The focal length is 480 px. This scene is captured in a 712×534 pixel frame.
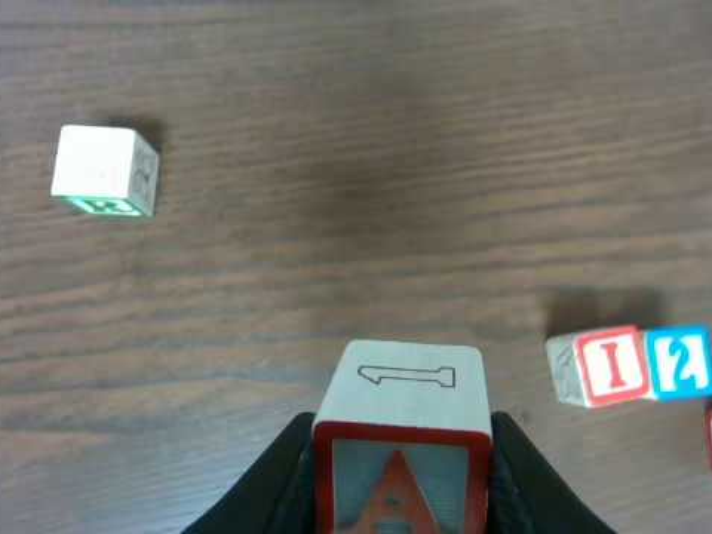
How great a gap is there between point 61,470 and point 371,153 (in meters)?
0.197

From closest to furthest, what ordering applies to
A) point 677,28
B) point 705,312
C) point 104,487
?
point 104,487, point 705,312, point 677,28

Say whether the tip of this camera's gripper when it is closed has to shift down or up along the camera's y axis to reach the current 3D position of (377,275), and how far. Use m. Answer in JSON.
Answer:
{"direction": "up", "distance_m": 0.030}

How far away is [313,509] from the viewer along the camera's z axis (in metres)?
0.087

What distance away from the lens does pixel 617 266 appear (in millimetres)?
236

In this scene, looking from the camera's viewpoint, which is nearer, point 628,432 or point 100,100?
point 628,432

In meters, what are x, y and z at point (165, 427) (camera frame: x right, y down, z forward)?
(-0.083, 0.070, 0.217)

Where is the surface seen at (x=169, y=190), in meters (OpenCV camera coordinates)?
(-0.087, -0.036, 0.236)

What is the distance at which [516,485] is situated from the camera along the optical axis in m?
0.064

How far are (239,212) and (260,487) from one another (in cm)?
18.3

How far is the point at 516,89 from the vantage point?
0.251 meters

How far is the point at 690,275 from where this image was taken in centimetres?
23.6

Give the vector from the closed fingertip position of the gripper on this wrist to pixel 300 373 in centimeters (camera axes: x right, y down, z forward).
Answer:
(-3.2, 1.4, 12.8)

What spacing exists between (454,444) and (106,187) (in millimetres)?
184

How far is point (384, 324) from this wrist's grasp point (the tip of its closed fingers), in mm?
133

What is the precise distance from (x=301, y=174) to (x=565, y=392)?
162 millimetres

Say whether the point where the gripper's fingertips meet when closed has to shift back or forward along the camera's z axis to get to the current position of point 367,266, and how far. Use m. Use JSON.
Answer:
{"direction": "forward", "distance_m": 0.137}

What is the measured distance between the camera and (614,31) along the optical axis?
0.852ft

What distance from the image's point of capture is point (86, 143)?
207 millimetres

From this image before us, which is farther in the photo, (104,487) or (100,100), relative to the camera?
(100,100)

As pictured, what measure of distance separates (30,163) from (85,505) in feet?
0.508

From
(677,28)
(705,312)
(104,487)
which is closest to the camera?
(104,487)

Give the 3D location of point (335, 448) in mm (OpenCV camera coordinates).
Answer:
(-3, 30, 80)

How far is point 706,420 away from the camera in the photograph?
0.732ft

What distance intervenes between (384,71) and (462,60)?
43 millimetres

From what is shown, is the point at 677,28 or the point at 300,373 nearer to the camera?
the point at 300,373

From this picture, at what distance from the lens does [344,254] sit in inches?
9.16
